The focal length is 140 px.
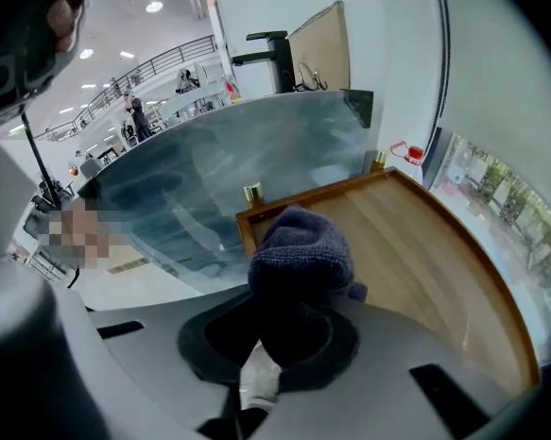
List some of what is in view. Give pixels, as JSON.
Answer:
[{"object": "small white tag", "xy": [258, 380]}, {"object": "cloth", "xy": [301, 248]}, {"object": "shelf", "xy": [428, 262]}]

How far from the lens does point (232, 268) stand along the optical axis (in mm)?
370

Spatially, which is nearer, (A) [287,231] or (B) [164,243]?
(A) [287,231]

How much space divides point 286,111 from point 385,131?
0.209m

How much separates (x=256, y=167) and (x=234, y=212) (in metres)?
0.089

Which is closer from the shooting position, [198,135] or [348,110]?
[198,135]

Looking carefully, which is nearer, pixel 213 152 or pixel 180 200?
pixel 213 152

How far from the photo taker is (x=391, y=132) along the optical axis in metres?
0.212

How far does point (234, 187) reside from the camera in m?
0.207

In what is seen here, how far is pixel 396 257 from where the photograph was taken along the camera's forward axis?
0.130m

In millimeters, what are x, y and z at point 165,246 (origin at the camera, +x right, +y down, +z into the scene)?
(-225, 57, 248)

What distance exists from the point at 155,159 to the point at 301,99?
0.663 ft

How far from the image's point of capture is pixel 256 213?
0.179 metres

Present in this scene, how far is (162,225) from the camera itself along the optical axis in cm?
21.1

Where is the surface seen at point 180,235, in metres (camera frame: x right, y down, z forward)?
(-0.181, 0.031, 0.239)

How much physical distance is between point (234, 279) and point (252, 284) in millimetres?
379

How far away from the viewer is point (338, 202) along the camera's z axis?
19.3cm

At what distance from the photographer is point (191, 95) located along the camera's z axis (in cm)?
96.7
